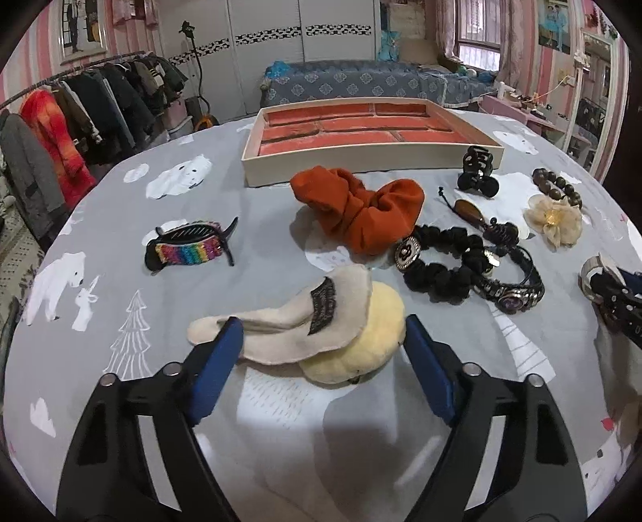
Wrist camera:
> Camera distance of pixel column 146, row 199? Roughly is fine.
27 centimeters.
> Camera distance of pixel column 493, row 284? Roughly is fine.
14 centimeters.
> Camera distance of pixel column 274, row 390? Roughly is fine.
12 centimeters.
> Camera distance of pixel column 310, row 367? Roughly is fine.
11 centimeters.
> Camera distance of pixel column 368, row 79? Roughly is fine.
130 centimeters.
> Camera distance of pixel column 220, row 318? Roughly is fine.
14 centimeters.
